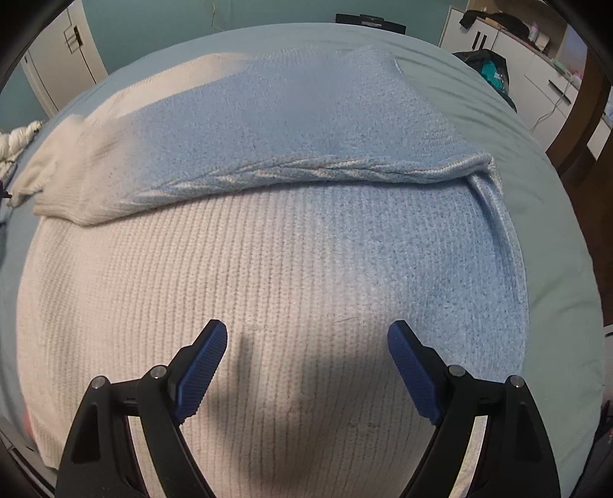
(1) How far into the scene is the point at (341,89), counting from the camera? No need to be exact. Answer in a sentence.
Solution: As far as I can tell, the point at (341,89) is 0.21 m from the camera.
(2) Does the point at (341,84) fall at a range of less than 0.1 m from the camera? True or false?
Solution: False
(3) What is the direct line distance between the point at (341,89) and the point at (341,84)? No need to be exact. Answer in a sentence.
Solution: The distance of the point at (341,89) from the point at (341,84) is about 0.01 m.
